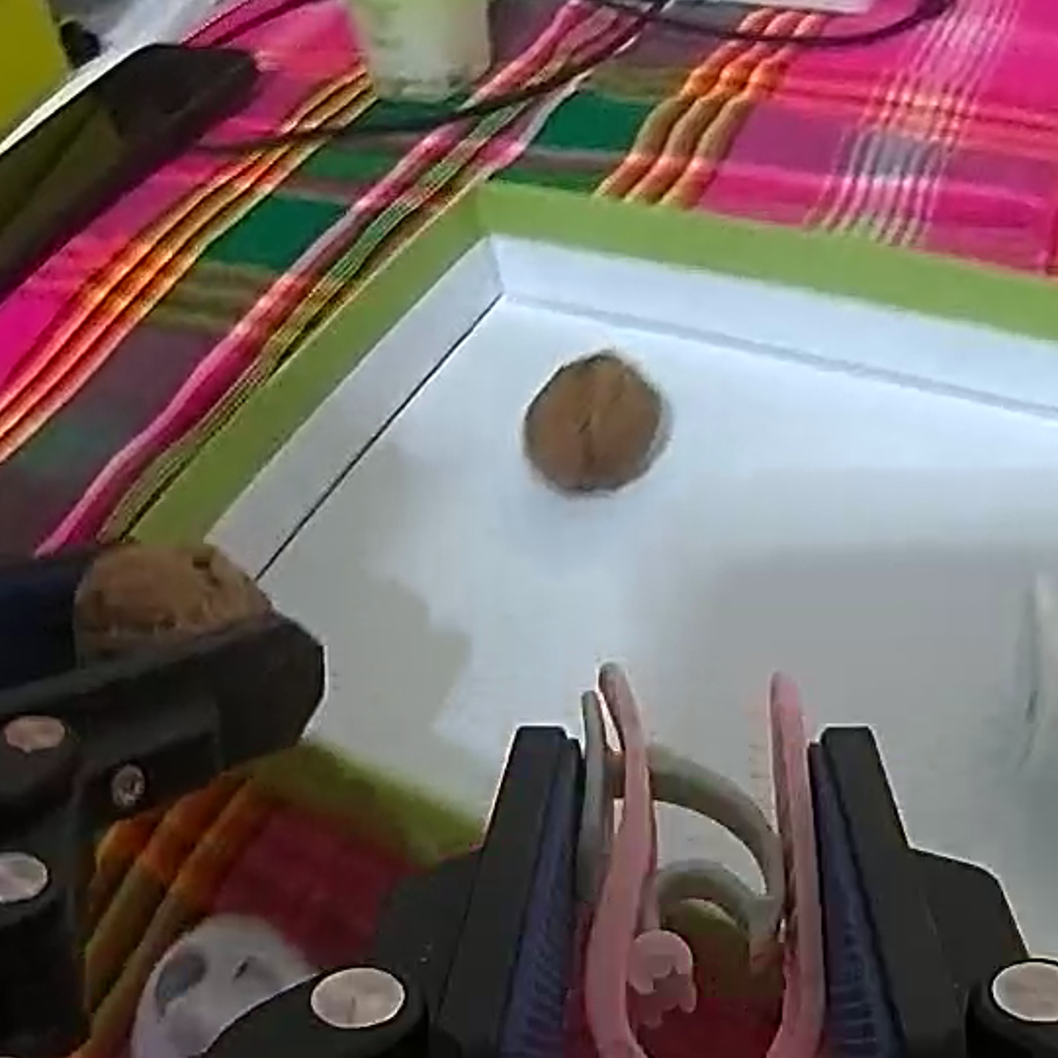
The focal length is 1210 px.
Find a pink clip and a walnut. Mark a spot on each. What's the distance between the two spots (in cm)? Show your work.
Pink clip: at (628, 965), depth ≈ 10.7 cm
Walnut: at (595, 427), depth ≈ 24.0 cm
Offset across the image ≈ 5.6 cm
Depth offset = 24.0 - 10.7 = 13.3 cm
Distance = √(offset across the image² + depth offset²) = √(5.6² + 13.3²) = 14.4 cm
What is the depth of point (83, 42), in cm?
49.0
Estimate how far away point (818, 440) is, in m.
0.26
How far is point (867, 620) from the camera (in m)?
0.22
